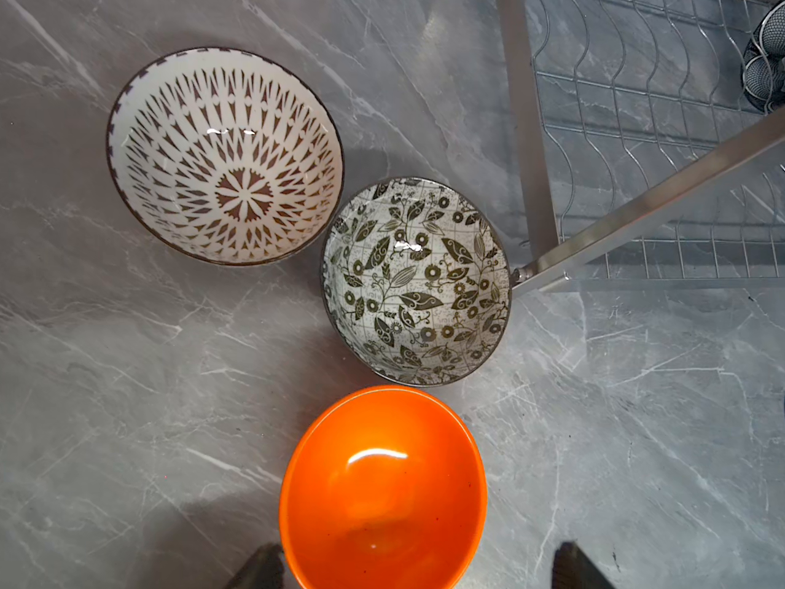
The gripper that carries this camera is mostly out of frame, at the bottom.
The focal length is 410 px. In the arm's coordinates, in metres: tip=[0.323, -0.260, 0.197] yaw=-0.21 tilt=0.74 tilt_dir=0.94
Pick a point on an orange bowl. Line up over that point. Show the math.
Orange bowl: pixel (382, 504)
Spot straight below the gripper: (328, 479)
Gap right in the picture: about 0.035 m
Gap up in the picture: about -0.017 m
Picture right, in the arm's axes = (cos(yaw), sin(yaw)) = (cos(-0.21), sin(-0.21)) = (0.978, -0.208)
Picture up, in the arm's axes = (-sin(yaw), cos(yaw)) = (0.208, 0.978)
Move = gap right * picture right + gap up * picture up = 0.035 * (0.978, -0.208) + (-0.017) * (0.208, 0.978) = (0.031, -0.024) m
Goal = tip + move = (0.323, -0.260) + (0.031, -0.024) = (0.354, -0.284) m
Length of the move = sqrt(0.031^2 + (-0.024)^2) = 0.039 m
Lined up before moving (within 0.02 m)? 0.039 >= 0.02, so no
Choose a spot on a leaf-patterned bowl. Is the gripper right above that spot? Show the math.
Leaf-patterned bowl: pixel (415, 261)
Spot straight below the gripper: (328, 479)
Gap right in the picture: about 0.056 m
Gap up in the picture: about 0.132 m
Picture right, in the arm's axes = (cos(yaw), sin(yaw)) = (cos(-0.21), sin(-0.21)) = (0.978, -0.208)
Picture up, in the arm's axes = (-sin(yaw), cos(yaw)) = (0.208, 0.978)
Move = gap right * picture right + gap up * picture up = 0.056 * (0.978, -0.208) + 0.132 * (0.208, 0.978) = (0.082, 0.117) m
Goal = tip + move = (0.323, -0.260) + (0.082, 0.117) = (0.405, -0.143) m
Length of the move = sqrt(0.082^2 + 0.117^2) = 0.143 m
Lined up (within 0.02 m)? 0.143 >= 0.02, so no
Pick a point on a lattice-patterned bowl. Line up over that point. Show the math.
Lattice-patterned bowl: pixel (222, 138)
Spot straight below the gripper: (328, 479)
Gap right in the picture: about -0.070 m
Gap up in the picture: about 0.189 m
Picture right, in the arm's axes = (cos(yaw), sin(yaw)) = (cos(-0.21), sin(-0.21)) = (0.978, -0.208)
Picture up, in the arm's axes = (-sin(yaw), cos(yaw)) = (0.208, 0.978)
Move = gap right * picture right + gap up * picture up = -0.070 * (0.978, -0.208) + 0.189 * (0.208, 0.978) = (-0.029, 0.199) m
Goal = tip + move = (0.323, -0.260) + (-0.029, 0.199) = (0.294, -0.061) m
Length of the move = sqrt((-0.029)^2 + 0.199^2) = 0.201 m
Lined up before moving (within 0.02 m)? 0.201 >= 0.02, so no
